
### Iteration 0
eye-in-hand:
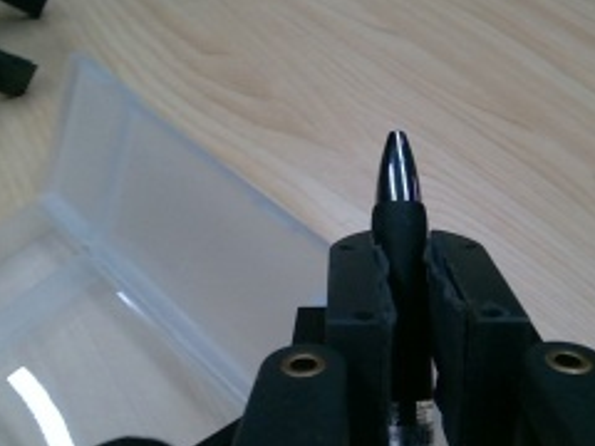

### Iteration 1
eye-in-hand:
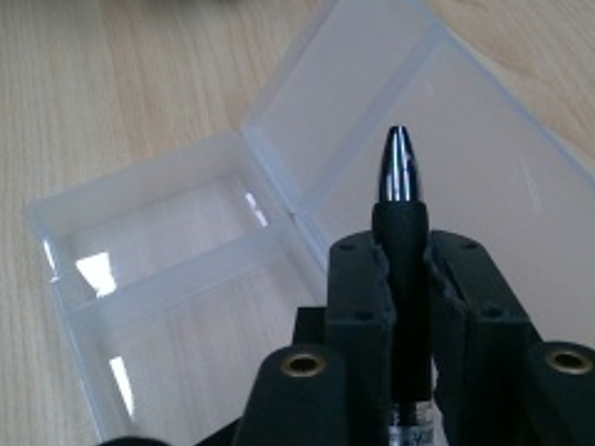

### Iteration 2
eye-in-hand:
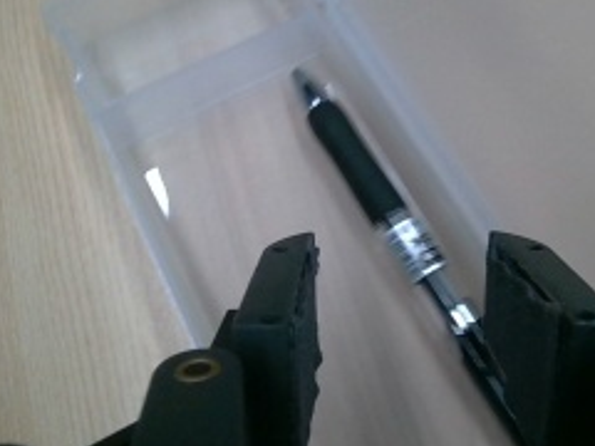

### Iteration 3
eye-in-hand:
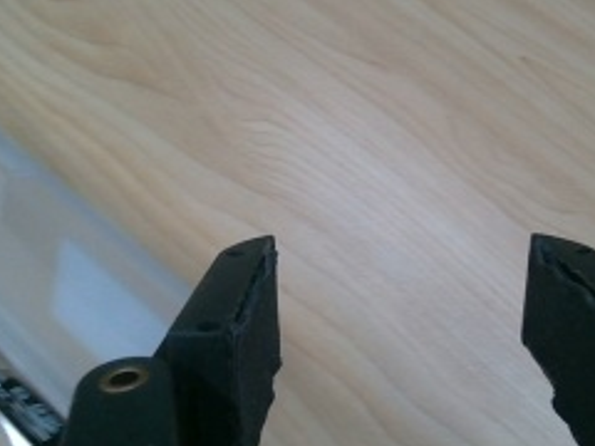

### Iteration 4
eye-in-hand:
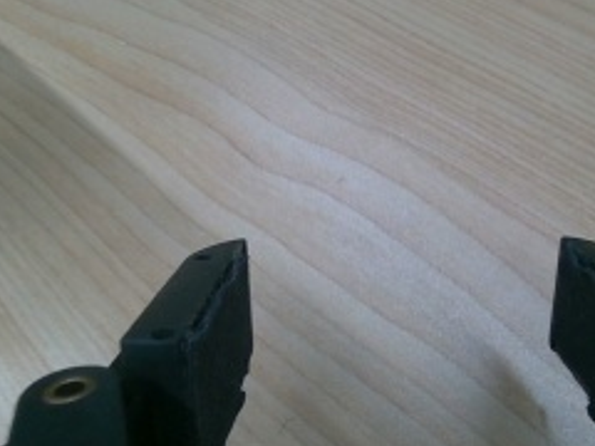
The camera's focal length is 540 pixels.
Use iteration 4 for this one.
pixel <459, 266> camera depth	12.7 cm
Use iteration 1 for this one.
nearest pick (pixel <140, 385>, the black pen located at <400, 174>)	The black pen located at <400, 174>
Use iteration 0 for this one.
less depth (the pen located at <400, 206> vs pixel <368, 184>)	The pen located at <400, 206>
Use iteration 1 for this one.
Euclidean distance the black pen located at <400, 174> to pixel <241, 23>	17.5 cm
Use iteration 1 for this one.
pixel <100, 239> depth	19.0 cm
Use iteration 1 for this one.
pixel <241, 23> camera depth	25.4 cm
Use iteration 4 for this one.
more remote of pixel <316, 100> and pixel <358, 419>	Pixel <316, 100>
